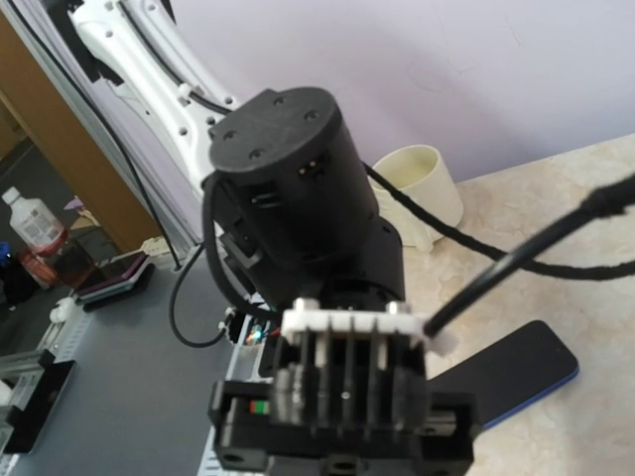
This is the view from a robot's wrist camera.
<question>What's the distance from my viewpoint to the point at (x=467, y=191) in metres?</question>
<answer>Approximately 0.641 m.</answer>
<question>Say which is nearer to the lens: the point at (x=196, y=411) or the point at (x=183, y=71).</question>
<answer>The point at (x=183, y=71).</answer>
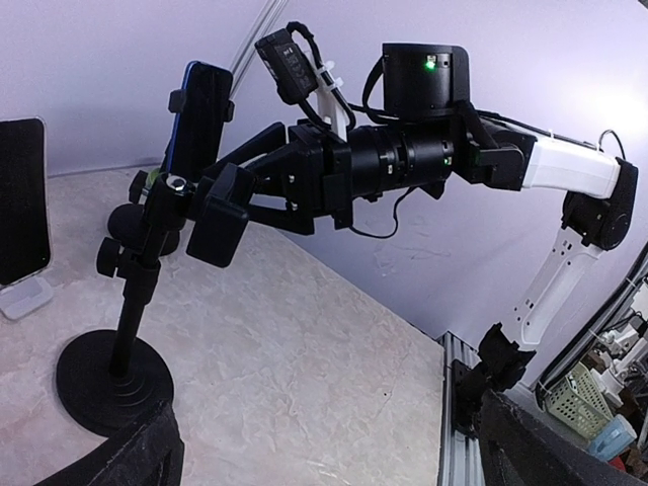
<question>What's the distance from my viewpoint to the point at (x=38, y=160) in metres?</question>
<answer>Approximately 0.249 m.</answer>
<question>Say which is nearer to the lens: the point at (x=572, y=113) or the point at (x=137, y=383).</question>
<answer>The point at (x=137, y=383).</answer>
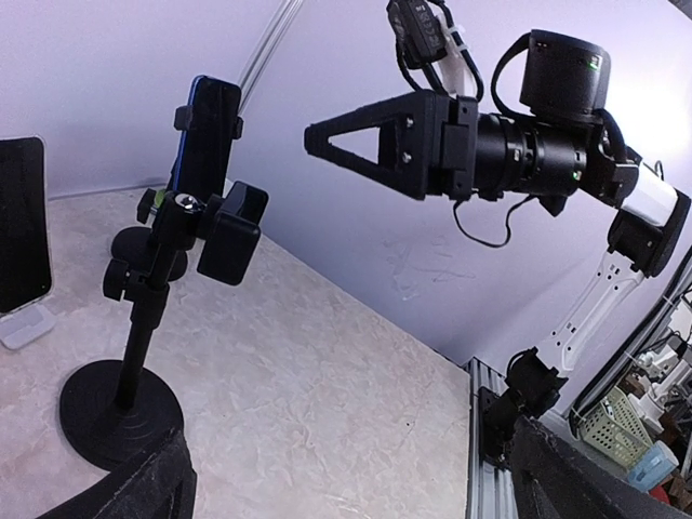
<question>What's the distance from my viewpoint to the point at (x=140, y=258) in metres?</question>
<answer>Approximately 0.449 m.</answer>
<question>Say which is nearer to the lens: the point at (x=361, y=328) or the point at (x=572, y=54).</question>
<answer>The point at (x=572, y=54).</answer>
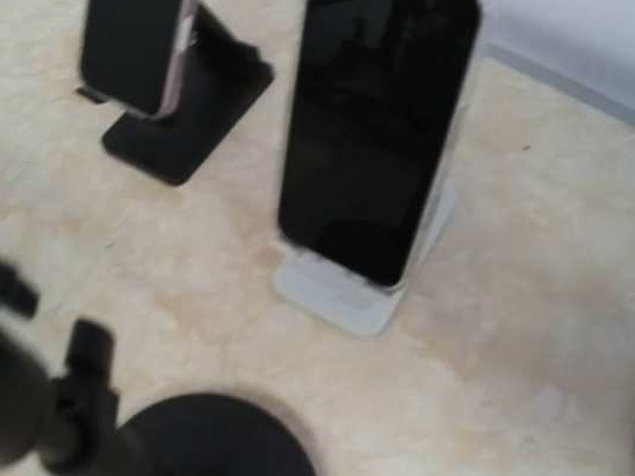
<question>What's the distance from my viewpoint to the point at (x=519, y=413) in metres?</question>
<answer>Approximately 0.284 m.</answer>
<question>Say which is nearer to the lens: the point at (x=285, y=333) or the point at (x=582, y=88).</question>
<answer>The point at (x=285, y=333).</answer>
